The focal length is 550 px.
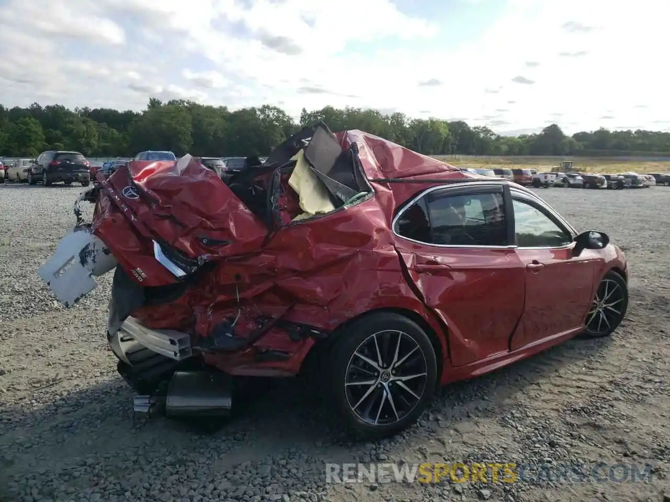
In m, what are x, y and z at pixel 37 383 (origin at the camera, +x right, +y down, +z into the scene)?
(-2.36, 1.05, 4.32)

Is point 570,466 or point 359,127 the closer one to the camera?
point 570,466

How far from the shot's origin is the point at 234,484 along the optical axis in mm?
3045

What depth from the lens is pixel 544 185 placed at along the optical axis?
42562 mm

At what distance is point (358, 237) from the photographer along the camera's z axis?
3377 millimetres

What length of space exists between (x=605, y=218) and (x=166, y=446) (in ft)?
57.1

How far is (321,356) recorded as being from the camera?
11.0 feet

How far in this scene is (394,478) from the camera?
10.3 feet

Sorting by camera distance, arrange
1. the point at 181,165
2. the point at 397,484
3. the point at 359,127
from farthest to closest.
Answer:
the point at 359,127, the point at 181,165, the point at 397,484

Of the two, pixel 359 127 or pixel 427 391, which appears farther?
pixel 359 127

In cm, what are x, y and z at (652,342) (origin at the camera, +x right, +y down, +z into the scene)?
(302, 87, 518)

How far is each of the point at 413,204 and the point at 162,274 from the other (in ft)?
5.78

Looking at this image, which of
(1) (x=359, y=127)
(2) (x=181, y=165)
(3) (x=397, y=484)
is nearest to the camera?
(3) (x=397, y=484)

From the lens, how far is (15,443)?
3.46 meters

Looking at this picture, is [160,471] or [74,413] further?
[74,413]

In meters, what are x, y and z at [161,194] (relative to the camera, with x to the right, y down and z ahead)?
(-1.06, -0.34, 3.33)

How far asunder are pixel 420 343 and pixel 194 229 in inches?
62.5

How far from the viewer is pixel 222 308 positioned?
3.37 meters

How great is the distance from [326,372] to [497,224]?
185 centimetres

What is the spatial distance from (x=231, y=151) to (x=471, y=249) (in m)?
75.4

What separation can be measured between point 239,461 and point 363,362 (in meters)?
0.94

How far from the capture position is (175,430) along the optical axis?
3.63 m

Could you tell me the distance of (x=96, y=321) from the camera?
5.79 metres
